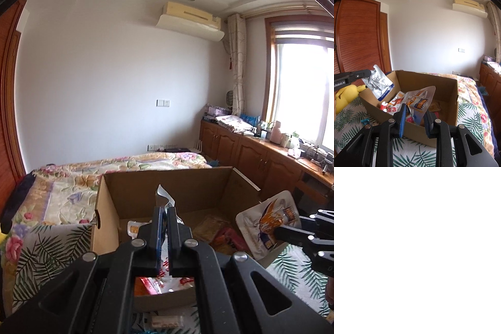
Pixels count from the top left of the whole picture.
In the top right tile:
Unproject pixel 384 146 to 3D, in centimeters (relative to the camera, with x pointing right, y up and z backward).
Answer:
(-2.4, -4.7, -4.1)

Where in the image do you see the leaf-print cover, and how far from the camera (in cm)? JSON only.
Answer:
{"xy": [416, 151], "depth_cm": 16.6}

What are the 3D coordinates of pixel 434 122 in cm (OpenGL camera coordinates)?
(1.8, -4.0, -7.3)

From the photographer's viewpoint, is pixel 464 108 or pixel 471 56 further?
pixel 471 56

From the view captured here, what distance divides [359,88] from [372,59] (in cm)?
53.7

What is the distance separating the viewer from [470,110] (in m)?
0.284

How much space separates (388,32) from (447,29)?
1.558 m

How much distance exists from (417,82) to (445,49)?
1638 millimetres

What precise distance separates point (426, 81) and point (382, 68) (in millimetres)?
1091

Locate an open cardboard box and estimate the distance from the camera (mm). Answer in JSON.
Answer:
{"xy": [426, 82], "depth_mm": 348}

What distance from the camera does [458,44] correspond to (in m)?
1.480

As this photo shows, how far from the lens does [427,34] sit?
1.588 meters

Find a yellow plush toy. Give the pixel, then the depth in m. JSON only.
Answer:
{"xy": [347, 95], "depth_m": 0.501}

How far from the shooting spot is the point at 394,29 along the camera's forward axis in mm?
1701

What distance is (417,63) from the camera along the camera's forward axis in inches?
80.26

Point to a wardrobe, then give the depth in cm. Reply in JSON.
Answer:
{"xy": [356, 38], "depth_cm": 61.1}

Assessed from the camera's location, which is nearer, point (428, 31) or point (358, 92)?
point (358, 92)

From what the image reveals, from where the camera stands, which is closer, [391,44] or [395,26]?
[395,26]

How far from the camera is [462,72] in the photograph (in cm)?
176.6

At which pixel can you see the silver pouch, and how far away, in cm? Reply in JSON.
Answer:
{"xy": [379, 83], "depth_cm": 18.6}

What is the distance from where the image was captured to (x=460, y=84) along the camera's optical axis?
964 millimetres

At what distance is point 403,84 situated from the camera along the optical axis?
0.412m
